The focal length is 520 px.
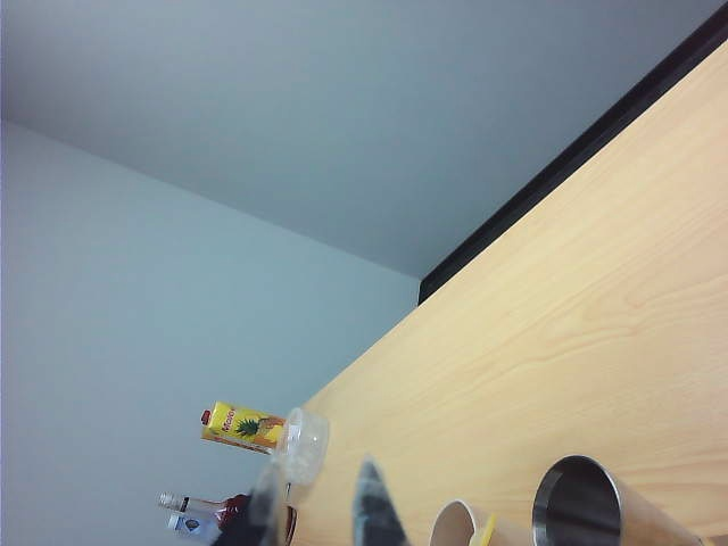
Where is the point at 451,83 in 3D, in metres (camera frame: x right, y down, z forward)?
(0.297, -0.694, 1.916)

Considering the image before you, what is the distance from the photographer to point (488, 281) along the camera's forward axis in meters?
0.71

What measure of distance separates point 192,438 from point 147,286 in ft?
2.35

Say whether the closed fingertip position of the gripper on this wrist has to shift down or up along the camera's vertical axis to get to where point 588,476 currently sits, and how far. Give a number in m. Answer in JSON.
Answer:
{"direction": "down", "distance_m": 0.053}

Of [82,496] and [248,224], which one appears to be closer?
[82,496]

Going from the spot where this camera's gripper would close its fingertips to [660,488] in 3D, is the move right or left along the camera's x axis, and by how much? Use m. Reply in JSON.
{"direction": "right", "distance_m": 0.212}

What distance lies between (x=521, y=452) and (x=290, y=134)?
1.95 metres

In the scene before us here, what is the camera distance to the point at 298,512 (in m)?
1.16

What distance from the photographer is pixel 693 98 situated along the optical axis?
0.47m

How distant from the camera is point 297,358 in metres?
2.50

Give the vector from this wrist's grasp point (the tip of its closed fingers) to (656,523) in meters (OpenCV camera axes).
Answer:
(0.127, 0.067, 0.118)

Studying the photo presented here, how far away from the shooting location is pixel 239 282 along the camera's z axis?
2.57 m

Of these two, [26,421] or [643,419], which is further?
[26,421]

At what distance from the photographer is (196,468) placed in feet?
6.86

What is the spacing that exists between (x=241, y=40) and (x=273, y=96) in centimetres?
24.7

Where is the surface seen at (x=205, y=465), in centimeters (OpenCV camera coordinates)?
(-67.1, 79.0, 211.1)

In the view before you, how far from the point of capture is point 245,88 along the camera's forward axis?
2.07m

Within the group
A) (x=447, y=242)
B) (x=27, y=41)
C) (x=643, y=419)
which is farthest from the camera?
(x=447, y=242)

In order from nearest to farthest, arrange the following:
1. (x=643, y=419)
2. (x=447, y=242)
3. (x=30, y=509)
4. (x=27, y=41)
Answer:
(x=643, y=419)
(x=30, y=509)
(x=27, y=41)
(x=447, y=242)

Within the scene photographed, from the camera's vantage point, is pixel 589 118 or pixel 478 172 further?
pixel 478 172

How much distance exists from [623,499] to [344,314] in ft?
8.37

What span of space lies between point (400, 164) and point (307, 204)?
56.9 cm

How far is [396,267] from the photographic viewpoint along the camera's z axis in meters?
2.98

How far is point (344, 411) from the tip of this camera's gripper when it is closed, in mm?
1053

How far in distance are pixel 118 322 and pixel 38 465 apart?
0.61 meters

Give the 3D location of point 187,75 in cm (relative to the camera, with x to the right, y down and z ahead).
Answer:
(-72.7, -77.6, 206.1)

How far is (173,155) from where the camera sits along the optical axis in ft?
8.03
